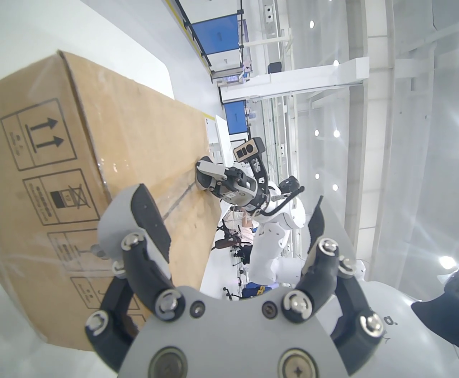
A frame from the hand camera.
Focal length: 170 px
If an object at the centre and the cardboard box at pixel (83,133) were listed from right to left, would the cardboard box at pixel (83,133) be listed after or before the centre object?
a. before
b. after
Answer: b
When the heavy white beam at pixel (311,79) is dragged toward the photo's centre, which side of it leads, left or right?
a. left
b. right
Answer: a
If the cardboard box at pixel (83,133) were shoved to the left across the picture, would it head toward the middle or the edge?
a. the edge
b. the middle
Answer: a
